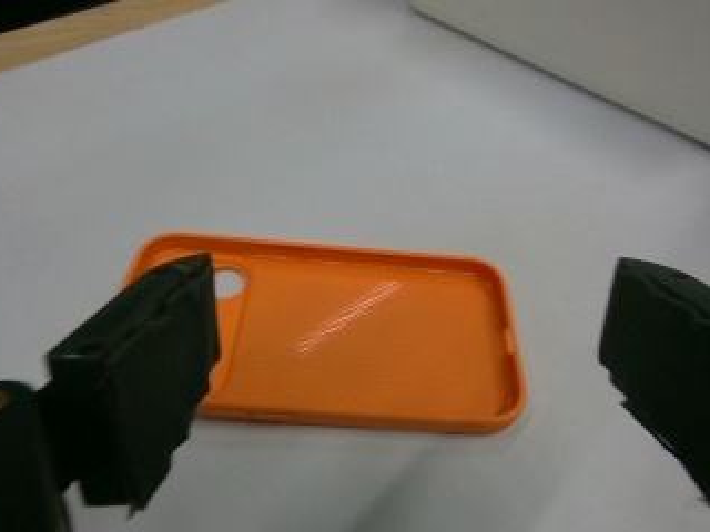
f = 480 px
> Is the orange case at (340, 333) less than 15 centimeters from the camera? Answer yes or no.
no
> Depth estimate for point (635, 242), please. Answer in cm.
23.3 centimeters
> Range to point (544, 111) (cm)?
30.0 centimeters
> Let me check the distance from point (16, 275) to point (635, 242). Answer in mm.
283 millimeters
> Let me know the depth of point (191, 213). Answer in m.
0.232 meters
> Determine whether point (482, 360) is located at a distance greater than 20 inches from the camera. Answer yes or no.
no
